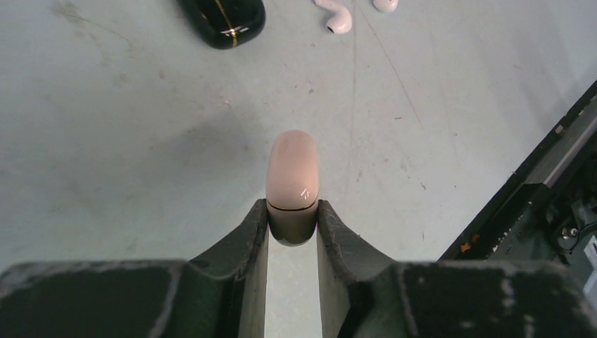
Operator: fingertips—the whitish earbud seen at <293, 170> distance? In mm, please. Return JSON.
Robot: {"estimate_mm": 29}
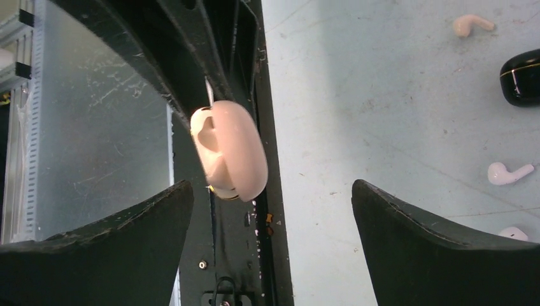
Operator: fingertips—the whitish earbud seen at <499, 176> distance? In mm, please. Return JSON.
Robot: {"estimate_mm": 195}
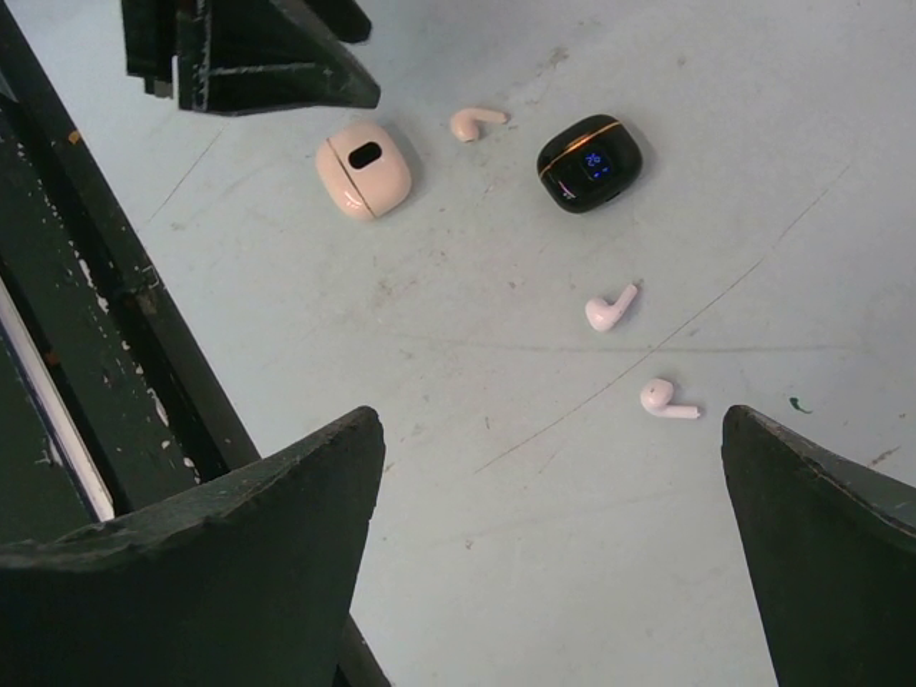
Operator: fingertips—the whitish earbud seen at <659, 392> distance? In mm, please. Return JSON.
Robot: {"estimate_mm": 172}
